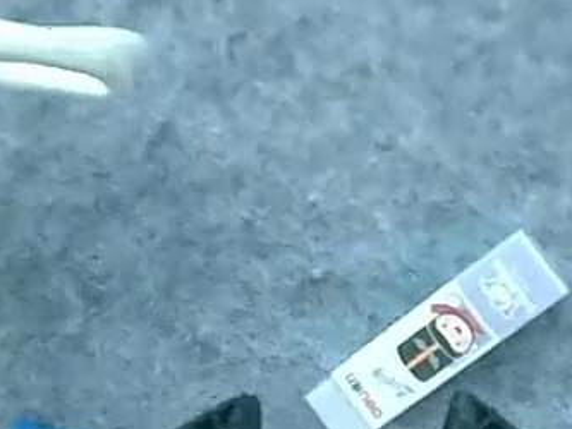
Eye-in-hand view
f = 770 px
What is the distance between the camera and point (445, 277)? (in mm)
172 mm.

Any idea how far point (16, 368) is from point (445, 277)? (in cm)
11.8 cm.

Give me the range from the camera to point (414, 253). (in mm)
174 mm.

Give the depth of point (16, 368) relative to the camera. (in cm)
21.0 cm.

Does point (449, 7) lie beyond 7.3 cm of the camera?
Yes.

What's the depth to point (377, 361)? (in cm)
16.3 cm.

